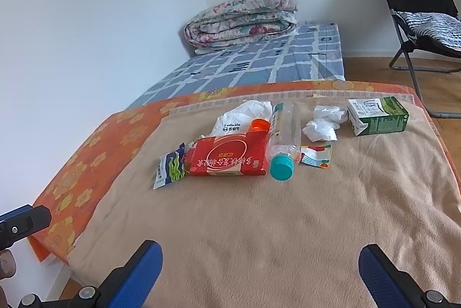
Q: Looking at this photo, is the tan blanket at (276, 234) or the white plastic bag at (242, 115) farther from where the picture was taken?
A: The white plastic bag sits farther back.
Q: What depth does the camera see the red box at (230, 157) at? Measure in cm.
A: I'd estimate 40.1 centimeters.
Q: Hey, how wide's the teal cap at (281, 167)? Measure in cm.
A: Probably around 3.4 centimeters.
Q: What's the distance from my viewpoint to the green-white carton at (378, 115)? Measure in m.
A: The camera is 0.374 meters from the green-white carton at (378, 115).
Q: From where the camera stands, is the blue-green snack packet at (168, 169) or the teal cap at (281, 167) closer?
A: Should be the teal cap.
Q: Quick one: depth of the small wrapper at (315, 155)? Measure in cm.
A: The small wrapper at (315, 155) sits about 39.4 centimeters away.
